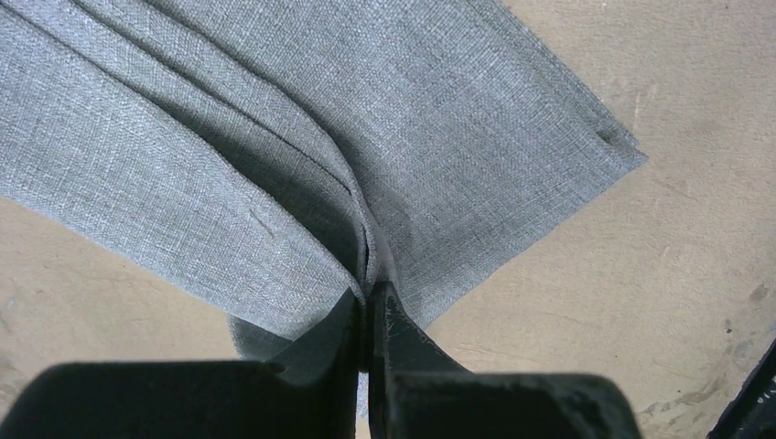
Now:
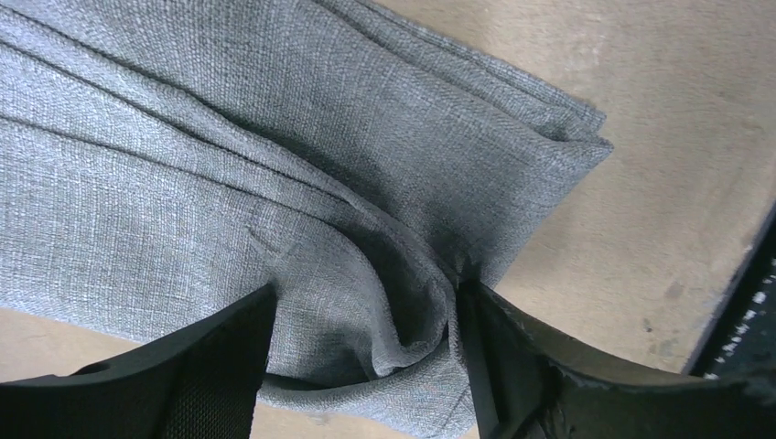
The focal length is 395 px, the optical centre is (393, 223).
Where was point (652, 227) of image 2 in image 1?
[750, 232]
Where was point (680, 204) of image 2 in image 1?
out of view
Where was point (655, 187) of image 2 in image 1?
[759, 197]
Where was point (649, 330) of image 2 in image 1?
[728, 331]
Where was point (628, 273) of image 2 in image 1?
[719, 275]
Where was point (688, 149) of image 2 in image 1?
out of view
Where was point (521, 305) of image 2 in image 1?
[616, 303]
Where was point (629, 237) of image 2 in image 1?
[727, 241]
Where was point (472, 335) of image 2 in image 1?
moved
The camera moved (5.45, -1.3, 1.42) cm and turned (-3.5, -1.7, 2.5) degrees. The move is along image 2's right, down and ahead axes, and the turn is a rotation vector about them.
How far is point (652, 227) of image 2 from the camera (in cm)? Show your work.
Same point in image 1: (750, 232)
Lens distortion: small
Corrected for the turn = (750, 232) rotated by (3.5, 1.7, -2.5) degrees = (772, 191)
Shift in x = 772 - 652 = 120 px
Pixels from centre = 772 - 393 = 379 px
Depth = (focal length * move right - pixels from centre * move ahead) / shift = (395 * 5.45 - 379 * 1.42) / 120 = (2152.75 - 538.18) / 120 = 1614.57 / 120 = 13.5 cm
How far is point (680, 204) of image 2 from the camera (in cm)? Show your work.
Same point in image 1: out of view, so can't triangulate
Estimated depth ≈ 12.7 cm
